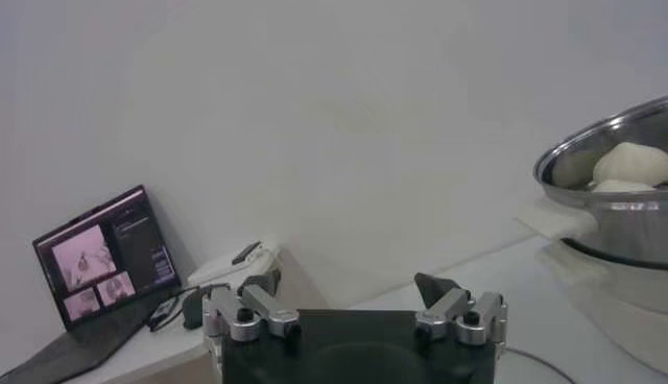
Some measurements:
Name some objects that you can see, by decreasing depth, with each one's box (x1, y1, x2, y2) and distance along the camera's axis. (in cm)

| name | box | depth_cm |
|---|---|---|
| black laptop | [0, 186, 181, 384] | 82.0 |
| white steamed bun | [593, 142, 668, 186] | 41.3 |
| white steamed bun | [593, 179, 654, 192] | 39.3 |
| metal steamer pot | [534, 97, 668, 270] | 29.6 |

